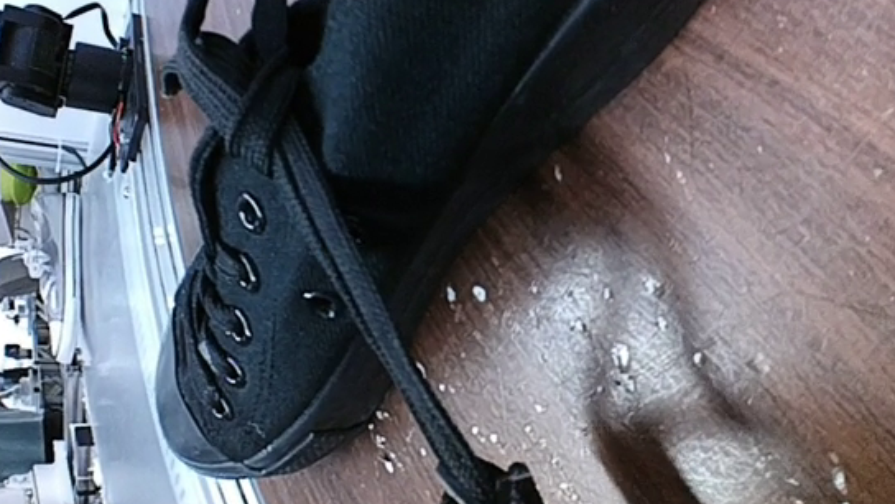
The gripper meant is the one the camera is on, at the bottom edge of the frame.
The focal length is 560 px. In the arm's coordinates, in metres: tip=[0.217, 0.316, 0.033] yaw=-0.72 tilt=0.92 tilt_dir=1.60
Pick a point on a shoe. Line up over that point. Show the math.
Shoe: pixel (476, 7)
Where the gripper would land: (571, 455)
Offset right in the image ≈ 0.017 m (as if seen from straight overhead; perspective puts the point's pixel left of the landing spot)
Offset up in the image ≈ 0.078 m
Image right, in the arm's axes = (cos(yaw), sin(yaw)) = (cos(-0.72), sin(-0.72)) = (0.752, -0.659)
Image up, in the arm's axes = (-sin(yaw), cos(yaw)) = (0.659, 0.752)
Move = offset right × image right + offset up × image up = 0.017 × (0.752, -0.659) + 0.078 × (0.659, 0.752) = (0.064, 0.047) m
Goal = tip + move = (0.217, 0.316) + (0.064, 0.047) = (0.281, 0.363) m
Distance to move = √(0.064² + 0.047²) = 0.079 m
Lined up before the move (within 0.02 m)? 0.079 ≥ 0.02, so no
